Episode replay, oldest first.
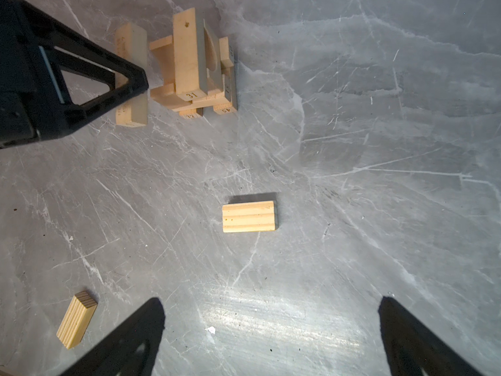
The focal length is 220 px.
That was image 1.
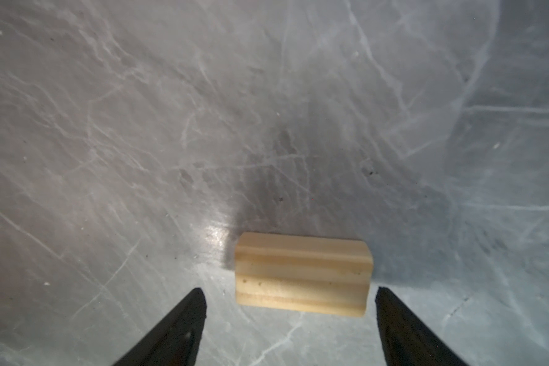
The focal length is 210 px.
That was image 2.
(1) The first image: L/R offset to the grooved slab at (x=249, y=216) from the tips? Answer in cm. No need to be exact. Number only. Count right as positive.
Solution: -2
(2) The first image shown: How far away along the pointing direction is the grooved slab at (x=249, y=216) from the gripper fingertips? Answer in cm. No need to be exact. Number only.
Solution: 13
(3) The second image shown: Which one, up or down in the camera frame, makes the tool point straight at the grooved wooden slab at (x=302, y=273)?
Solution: up
